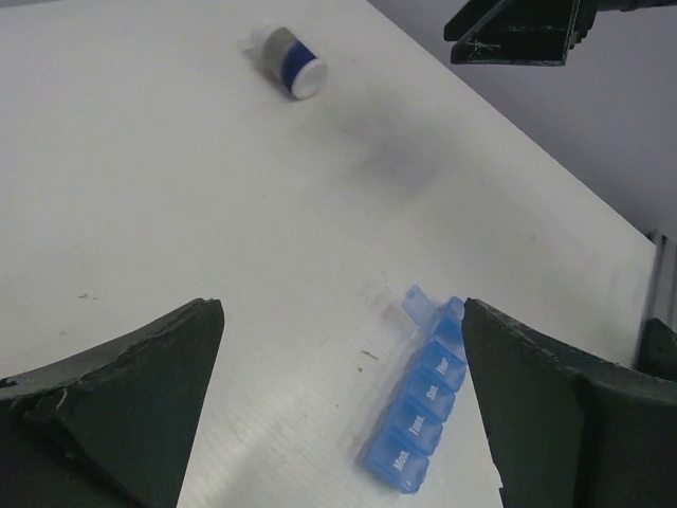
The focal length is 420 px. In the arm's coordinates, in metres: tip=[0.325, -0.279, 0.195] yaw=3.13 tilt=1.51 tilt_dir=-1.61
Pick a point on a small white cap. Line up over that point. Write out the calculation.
Small white cap: at (311, 78)
Spot straight below the gripper: (249, 424)
Offset right in the picture ≈ 0.012 m
Offset up in the picture ≈ 0.359 m
Picture right, in the arm's axes = (cos(yaw), sin(yaw)) = (cos(3.13), sin(3.13)) = (-1.000, 0.012)
Picture up, in the arm's axes = (-sin(yaw), cos(yaw)) = (-0.012, -1.000)
Move = offset right × picture right + offset up × picture up = 0.012 × (-1.000, 0.012) + 0.359 × (-0.012, -1.000) = (-0.016, -0.359) m
Goal = tip + move = (0.325, -0.279) + (-0.016, -0.359) = (0.309, -0.638) m
Length of the move = √((-0.016)² + (-0.359)²) = 0.359 m
Lined up before the move (within 0.02 m)? 0.359 ≥ 0.02, so no
